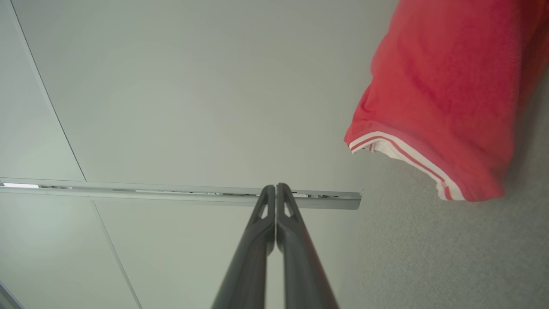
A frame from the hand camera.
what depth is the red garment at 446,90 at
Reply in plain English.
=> The estimated depth of the red garment at 446,90 from the camera is 0.151 meters.
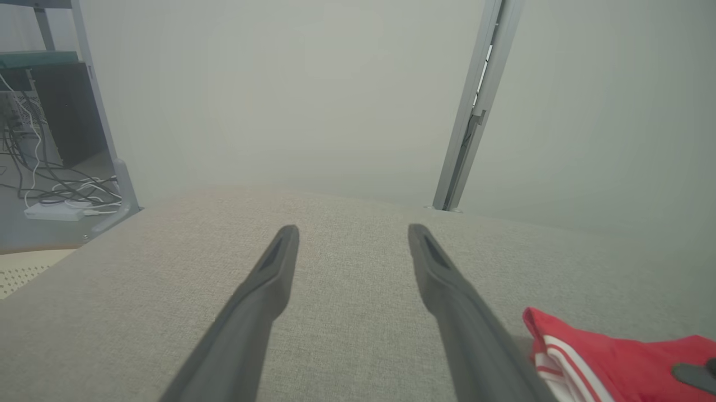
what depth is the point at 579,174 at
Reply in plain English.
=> The estimated depth of the point at 579,174 from the camera is 0.649 meters.
